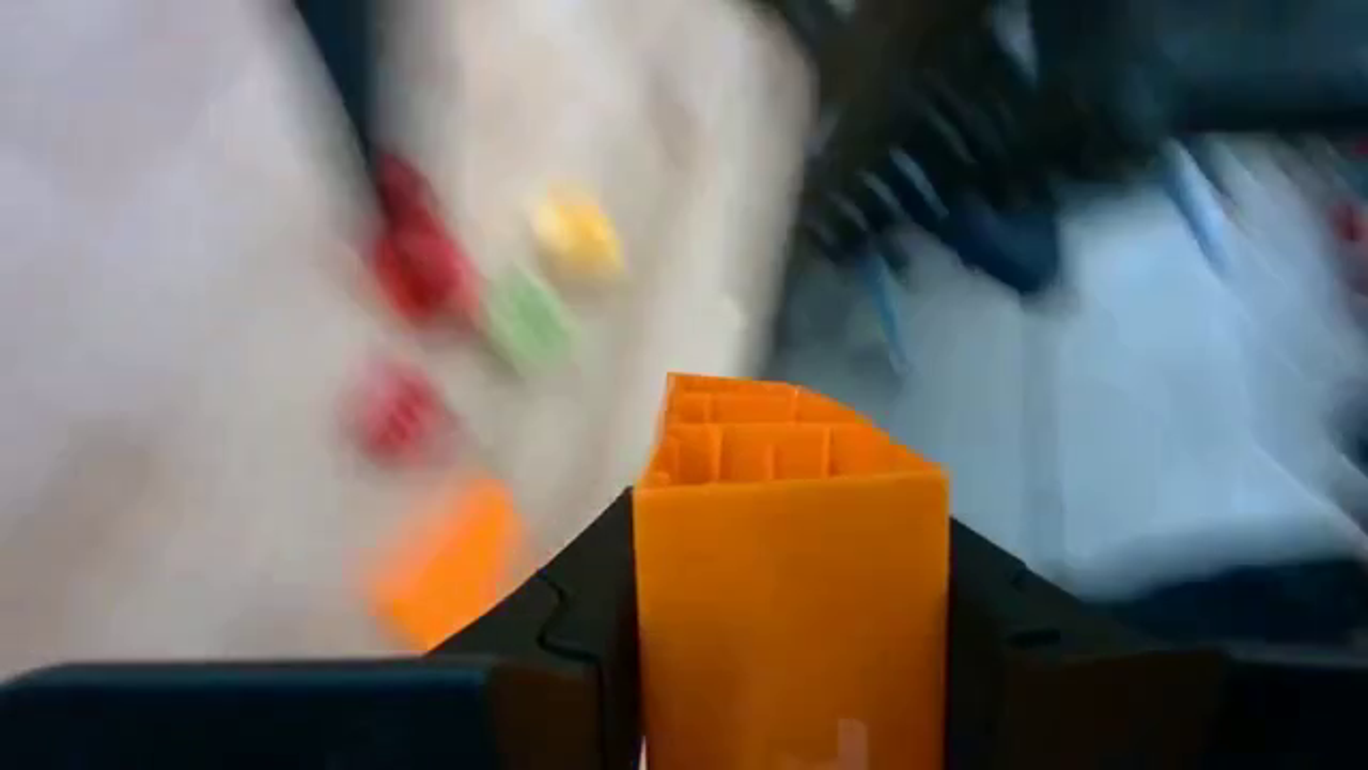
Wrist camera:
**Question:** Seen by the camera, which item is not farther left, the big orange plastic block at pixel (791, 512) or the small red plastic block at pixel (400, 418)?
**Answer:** the big orange plastic block

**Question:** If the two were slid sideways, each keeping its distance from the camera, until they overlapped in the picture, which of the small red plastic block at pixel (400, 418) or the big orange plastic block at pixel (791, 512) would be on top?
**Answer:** the big orange plastic block

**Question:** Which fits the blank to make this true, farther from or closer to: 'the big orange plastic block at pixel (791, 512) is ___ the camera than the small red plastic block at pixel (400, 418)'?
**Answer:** closer to

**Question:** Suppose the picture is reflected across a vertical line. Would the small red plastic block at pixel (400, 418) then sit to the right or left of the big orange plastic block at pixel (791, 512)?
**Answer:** right

